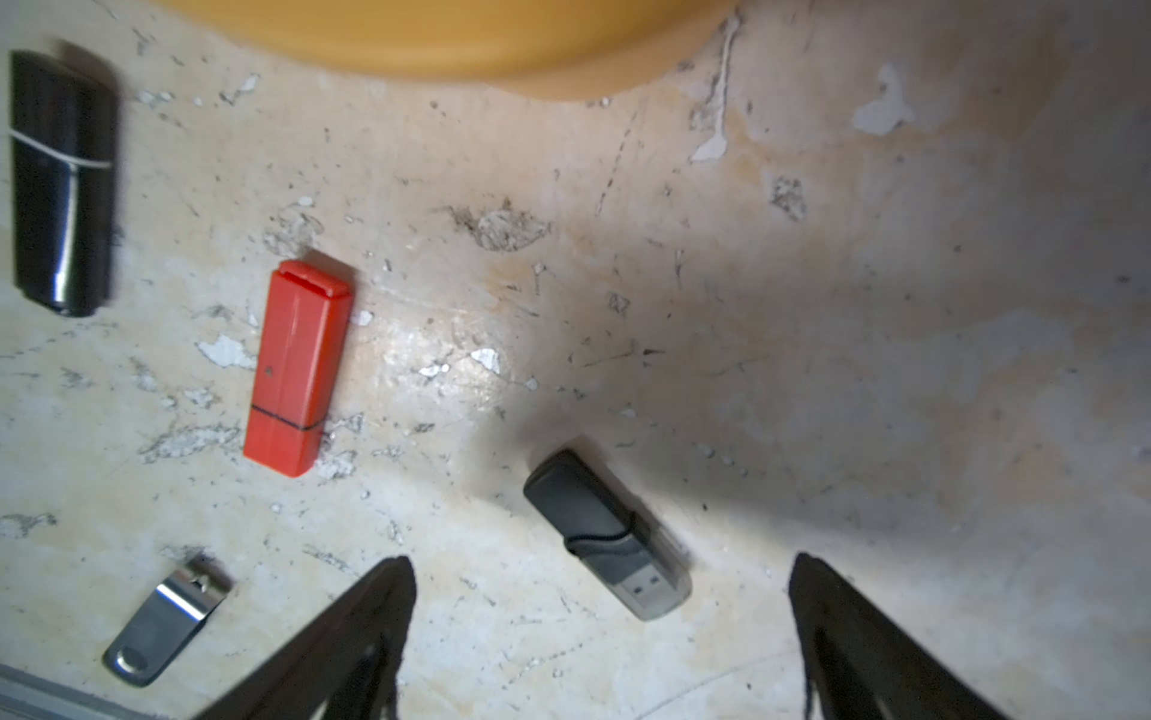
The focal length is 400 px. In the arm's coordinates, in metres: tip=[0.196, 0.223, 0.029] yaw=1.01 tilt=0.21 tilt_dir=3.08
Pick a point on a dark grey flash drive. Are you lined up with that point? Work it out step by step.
Dark grey flash drive: at (598, 529)
Spot straight below the gripper: (590, 539)
Gap right in the picture ≈ 0.001 m
Gap up in the picture ≈ 0.003 m
Picture right, in the arm's axes = (cos(yaw), sin(yaw)) = (cos(1.01), sin(1.01)) = (0.532, 0.847)
Picture up, in the arm's axes = (-sin(yaw), cos(yaw)) = (-0.847, 0.532)
Move = gap right × picture right + gap up × picture up = 0.001 × (0.532, 0.847) + 0.003 × (-0.847, 0.532) = (-0.002, 0.002) m
Target = tip + move = (0.196, 0.223) + (-0.002, 0.002) = (0.194, 0.225) m
Distance to move = √((-0.002)² + 0.002²) = 0.003 m
Lined up (within 0.02 m)? 0.003 < 0.02, so yes
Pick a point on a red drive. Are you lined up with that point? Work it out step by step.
Red drive: at (298, 368)
Spot straight below the gripper: (590, 539)
Gap right in the picture ≈ -0.074 m
Gap up in the picture ≈ 0.043 m
Picture right, in the arm's axes = (cos(yaw), sin(yaw)) = (cos(1.01), sin(1.01)) = (0.532, 0.847)
Picture up, in the arm's axes = (-sin(yaw), cos(yaw)) = (-0.847, 0.532)
Move = gap right × picture right + gap up × picture up = -0.074 × (0.532, 0.847) + 0.043 × (-0.847, 0.532) = (-0.076, -0.040) m
Target = tip + move = (0.196, 0.223) + (-0.076, -0.040) = (0.120, 0.183) m
Distance to move = √((-0.076)² + (-0.040)²) = 0.086 m
Lined up (within 0.02 m)? 0.086 ≥ 0.02, so no
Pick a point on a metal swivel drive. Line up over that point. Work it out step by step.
Metal swivel drive: at (165, 623)
Spot straight below the gripper: (590, 539)
Gap right in the picture ≈ -0.139 m
Gap up in the picture ≈ -0.041 m
Picture right, in the arm's axes = (cos(yaw), sin(yaw)) = (cos(1.01), sin(1.01)) = (0.532, 0.847)
Picture up, in the arm's axes = (-sin(yaw), cos(yaw)) = (-0.847, 0.532)
Move = gap right × picture right + gap up × picture up = -0.139 × (0.532, 0.847) + (-0.041) × (-0.847, 0.532) = (-0.039, -0.140) m
Target = tip + move = (0.196, 0.223) + (-0.039, -0.140) = (0.157, 0.083) m
Distance to move = √((-0.039)² + (-0.140)²) = 0.145 m
Lined up already (within 0.02 m)? 0.145 ≥ 0.02, so no
